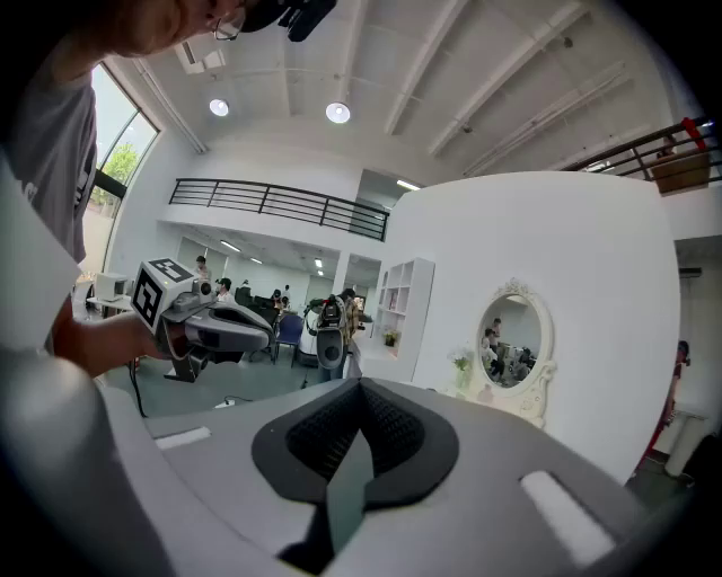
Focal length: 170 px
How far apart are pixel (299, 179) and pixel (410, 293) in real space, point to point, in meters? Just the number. 4.21
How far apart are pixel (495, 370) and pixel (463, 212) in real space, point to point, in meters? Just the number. 1.48
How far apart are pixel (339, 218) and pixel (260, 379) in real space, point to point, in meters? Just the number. 3.80
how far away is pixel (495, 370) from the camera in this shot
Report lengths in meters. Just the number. 0.91
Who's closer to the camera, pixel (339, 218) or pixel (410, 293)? pixel (410, 293)
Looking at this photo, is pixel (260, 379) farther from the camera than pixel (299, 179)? No
